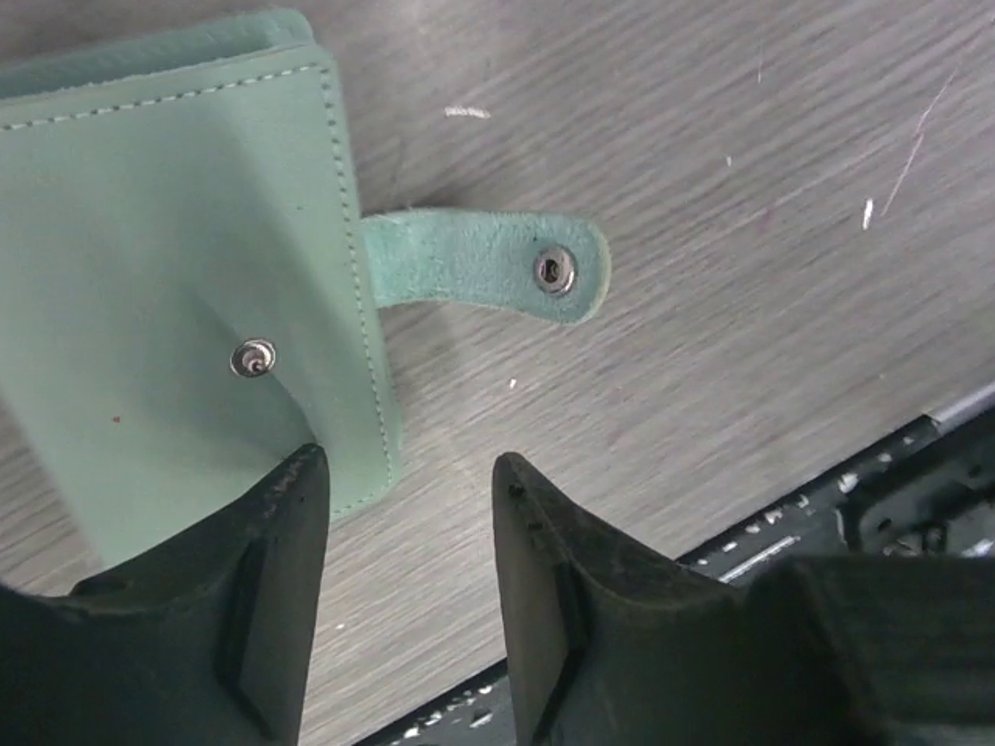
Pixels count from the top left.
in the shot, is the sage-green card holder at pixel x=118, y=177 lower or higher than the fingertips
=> The sage-green card holder at pixel x=118, y=177 is higher in the shot.
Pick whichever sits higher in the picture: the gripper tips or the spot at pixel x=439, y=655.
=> In the picture, the gripper tips appear higher than the spot at pixel x=439, y=655.
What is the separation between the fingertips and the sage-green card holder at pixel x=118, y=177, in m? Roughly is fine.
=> Straight-line range from the fingertips to the sage-green card holder: 0.08 metres.
